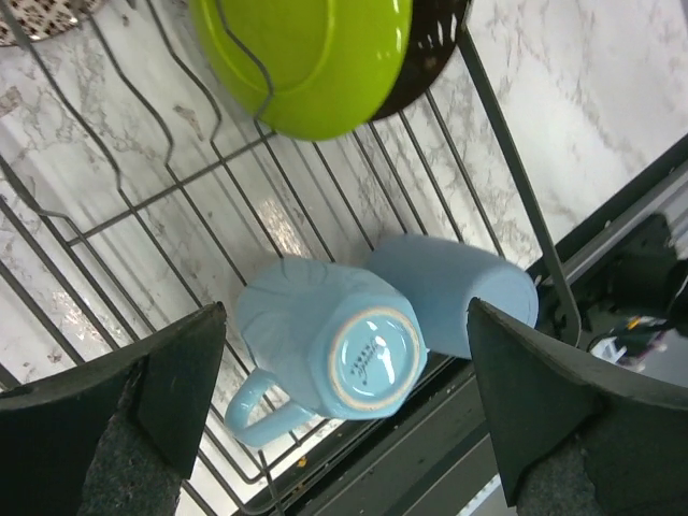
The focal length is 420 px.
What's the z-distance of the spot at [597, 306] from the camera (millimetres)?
The camera is 434mm from the spot at [597, 306].
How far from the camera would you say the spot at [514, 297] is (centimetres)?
22.5cm.
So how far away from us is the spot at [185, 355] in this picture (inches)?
I'd estimate 4.5in.
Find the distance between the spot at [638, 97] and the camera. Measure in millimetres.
It's about 452mm away.
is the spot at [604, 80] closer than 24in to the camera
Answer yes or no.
Yes
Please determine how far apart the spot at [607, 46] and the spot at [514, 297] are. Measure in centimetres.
35.9cm
